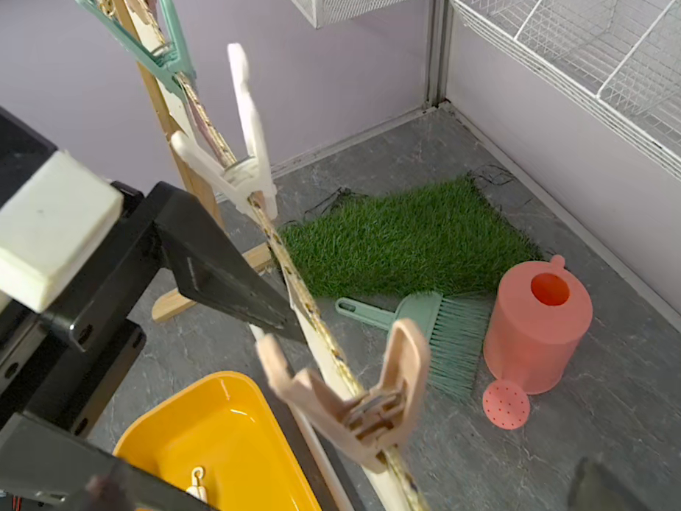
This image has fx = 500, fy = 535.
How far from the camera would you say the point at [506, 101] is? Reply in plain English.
76.6cm or so.
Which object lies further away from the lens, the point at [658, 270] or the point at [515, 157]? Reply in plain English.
The point at [515, 157], it's more distant.
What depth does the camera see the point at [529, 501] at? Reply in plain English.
Somewhere near 53.1cm.
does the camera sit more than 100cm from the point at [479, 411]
nope
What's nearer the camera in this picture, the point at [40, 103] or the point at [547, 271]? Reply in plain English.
The point at [547, 271].
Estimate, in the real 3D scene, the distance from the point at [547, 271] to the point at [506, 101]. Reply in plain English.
I'd say 33.2cm.
